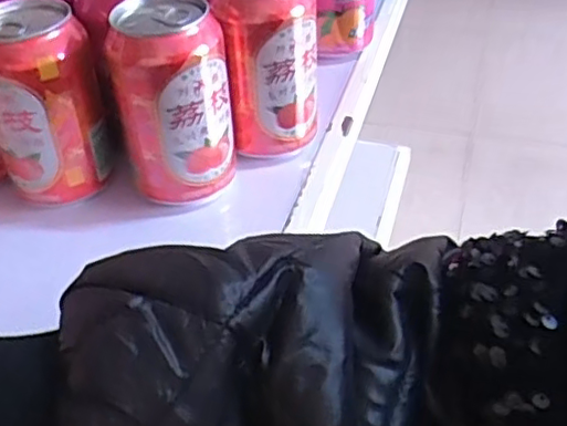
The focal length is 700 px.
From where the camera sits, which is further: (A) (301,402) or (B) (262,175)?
(B) (262,175)

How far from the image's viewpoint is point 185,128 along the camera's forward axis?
1.248 ft

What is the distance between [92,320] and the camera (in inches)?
9.07

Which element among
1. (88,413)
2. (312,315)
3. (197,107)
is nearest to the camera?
(88,413)

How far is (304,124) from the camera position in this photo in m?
0.443

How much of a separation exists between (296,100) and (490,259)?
7.81 inches

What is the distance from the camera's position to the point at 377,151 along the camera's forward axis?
1102 mm

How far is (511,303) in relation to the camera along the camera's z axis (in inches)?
9.62

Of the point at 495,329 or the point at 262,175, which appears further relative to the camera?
the point at 262,175

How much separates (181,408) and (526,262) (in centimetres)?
13.0

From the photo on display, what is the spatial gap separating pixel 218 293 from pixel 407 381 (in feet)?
0.253

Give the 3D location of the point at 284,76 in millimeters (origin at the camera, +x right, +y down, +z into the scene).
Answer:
(1, -81, 412)

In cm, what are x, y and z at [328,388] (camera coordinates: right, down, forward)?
(1.5, 5.8, 23.4)

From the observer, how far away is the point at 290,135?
44.4 cm

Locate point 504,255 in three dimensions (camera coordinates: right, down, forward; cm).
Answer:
(8.1, 1.5, 26.2)

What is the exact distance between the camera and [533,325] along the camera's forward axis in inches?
9.27

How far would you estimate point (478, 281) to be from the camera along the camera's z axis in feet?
0.837

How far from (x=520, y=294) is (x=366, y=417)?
67 mm

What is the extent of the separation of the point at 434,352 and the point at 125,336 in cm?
10.9

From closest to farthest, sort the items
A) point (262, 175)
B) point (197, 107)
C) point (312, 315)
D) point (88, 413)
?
point (88, 413), point (312, 315), point (197, 107), point (262, 175)

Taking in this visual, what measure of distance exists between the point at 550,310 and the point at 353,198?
2.923 ft

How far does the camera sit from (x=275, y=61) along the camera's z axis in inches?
15.84
